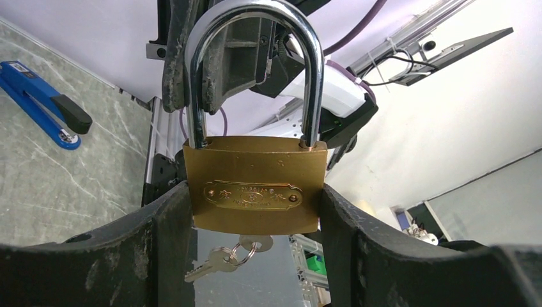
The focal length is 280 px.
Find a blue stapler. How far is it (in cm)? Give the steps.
Location: (46, 103)
Edges: (28, 115), (55, 88)
Size in the image = √((55 - 28)² + (115 - 88)²) = 38 px
Actual size ≈ 5.8 cm
Depth = focal length · actual size / size in the image = 280 · 5.8 / 38 = 42.7 cm
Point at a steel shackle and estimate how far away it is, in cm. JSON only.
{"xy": [256, 13], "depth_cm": 9.9}
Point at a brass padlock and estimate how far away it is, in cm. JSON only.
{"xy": [256, 185], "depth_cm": 12.6}
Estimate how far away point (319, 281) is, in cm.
85.3
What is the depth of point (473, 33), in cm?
74.2
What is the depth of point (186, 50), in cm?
10.4
